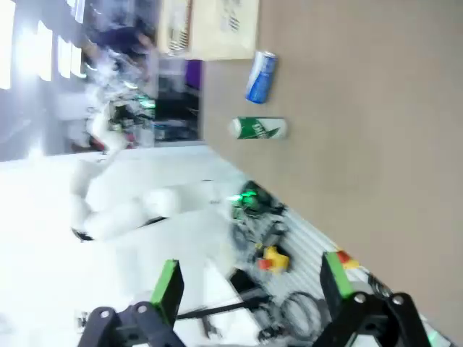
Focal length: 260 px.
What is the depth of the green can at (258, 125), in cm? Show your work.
True span ≈ 5.1 cm
Edge pixels: (258, 116), (258, 139)
Span in pixels = 139 - 116 = 23 px
Distance from the camera = focal length * true span / span in pixels = 260 * 5.1 / 23 = 57.7 cm
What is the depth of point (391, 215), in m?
0.39
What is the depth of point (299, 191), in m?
0.61
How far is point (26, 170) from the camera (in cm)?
139.6
